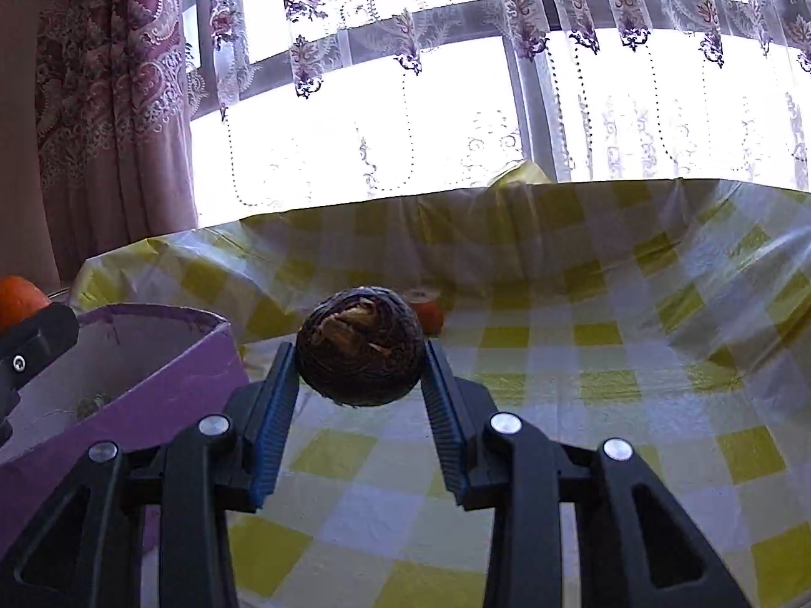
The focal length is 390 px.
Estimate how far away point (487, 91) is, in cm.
64.5
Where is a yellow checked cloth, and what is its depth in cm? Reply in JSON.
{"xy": [691, 319], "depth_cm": 30.1}
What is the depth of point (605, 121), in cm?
49.6
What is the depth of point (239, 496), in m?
0.062
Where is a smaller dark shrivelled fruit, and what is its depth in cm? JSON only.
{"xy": [361, 347], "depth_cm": 11.0}
